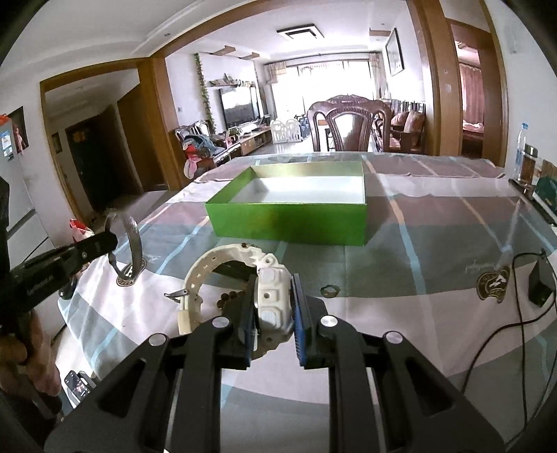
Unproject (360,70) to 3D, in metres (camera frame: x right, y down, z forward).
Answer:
(2.245, -4.137, 4.248)

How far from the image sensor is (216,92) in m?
3.654

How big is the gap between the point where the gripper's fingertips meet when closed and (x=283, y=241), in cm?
23.3

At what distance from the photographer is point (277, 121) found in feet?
15.512

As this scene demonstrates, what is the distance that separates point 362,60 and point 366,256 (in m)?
6.235

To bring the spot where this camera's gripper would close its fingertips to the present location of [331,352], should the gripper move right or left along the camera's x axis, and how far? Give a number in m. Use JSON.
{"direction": "right", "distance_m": 0.018}

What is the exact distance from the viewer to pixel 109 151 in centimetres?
333.1

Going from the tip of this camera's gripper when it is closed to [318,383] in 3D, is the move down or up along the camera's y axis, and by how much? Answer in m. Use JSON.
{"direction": "down", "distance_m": 0.113}

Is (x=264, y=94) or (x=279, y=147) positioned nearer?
(x=279, y=147)

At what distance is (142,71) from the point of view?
2.224 metres

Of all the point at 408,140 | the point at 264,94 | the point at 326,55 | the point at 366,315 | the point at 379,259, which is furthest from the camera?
the point at 264,94

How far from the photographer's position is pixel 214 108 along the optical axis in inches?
146.32

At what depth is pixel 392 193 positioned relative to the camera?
435 millimetres

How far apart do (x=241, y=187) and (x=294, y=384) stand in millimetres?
415

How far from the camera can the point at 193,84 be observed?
3.112 meters

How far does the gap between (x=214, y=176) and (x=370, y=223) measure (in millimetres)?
590

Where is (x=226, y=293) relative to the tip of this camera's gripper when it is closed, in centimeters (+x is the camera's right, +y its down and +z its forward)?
(-6.6, 5.1, 13.8)

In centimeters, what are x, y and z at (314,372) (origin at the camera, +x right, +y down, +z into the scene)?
(3.8, 14.3, 17.2)

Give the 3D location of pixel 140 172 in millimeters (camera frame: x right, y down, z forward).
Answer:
(-2677, -1072, 3535)

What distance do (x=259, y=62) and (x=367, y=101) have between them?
565.8 cm

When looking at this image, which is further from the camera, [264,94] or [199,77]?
[264,94]

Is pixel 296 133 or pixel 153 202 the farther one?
pixel 296 133

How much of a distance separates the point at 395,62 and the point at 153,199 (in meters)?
5.168

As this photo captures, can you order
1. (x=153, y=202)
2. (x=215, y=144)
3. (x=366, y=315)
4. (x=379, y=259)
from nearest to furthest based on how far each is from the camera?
(x=366, y=315) → (x=379, y=259) → (x=153, y=202) → (x=215, y=144)

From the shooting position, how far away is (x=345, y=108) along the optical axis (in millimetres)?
942

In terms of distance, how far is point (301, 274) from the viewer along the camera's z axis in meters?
0.293

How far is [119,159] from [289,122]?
388.6 centimetres
